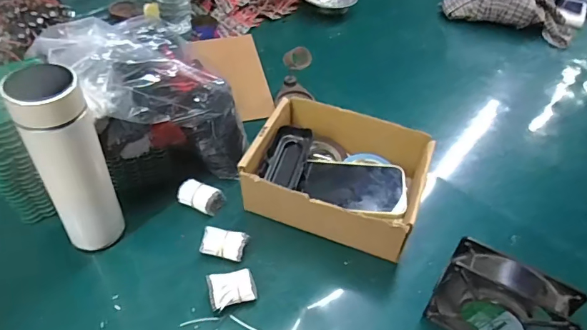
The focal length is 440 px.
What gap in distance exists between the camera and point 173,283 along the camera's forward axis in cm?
51.7

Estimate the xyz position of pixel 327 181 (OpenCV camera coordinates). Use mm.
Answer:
(46, 22, 593)

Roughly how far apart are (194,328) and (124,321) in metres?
0.077

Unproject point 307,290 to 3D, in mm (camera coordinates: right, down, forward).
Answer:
(17, 148, 512)

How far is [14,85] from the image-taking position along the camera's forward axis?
1.294 feet

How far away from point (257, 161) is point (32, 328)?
30.9 centimetres

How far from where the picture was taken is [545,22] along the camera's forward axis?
3.580 ft

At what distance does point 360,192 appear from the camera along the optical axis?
57.6 cm

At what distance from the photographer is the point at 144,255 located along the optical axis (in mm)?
543

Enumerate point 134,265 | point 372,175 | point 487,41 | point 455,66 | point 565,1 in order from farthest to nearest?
1. point 565,1
2. point 487,41
3. point 455,66
4. point 372,175
5. point 134,265

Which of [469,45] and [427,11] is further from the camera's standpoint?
[427,11]

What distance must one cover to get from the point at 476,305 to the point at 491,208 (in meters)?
0.237

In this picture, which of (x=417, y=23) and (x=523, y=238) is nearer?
(x=523, y=238)

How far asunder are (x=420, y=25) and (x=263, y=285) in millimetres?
837

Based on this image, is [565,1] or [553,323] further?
[565,1]

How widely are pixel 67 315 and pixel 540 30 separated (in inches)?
46.80

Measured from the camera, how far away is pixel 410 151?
61.5 centimetres

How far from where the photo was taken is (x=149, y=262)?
0.535 meters

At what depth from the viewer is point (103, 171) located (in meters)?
0.491

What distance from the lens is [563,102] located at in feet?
2.780

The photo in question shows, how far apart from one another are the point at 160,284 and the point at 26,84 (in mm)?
258

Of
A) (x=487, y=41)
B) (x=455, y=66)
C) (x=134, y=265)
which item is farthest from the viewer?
(x=487, y=41)

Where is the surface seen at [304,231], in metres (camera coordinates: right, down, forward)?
(0.015, 0.087, 0.572)
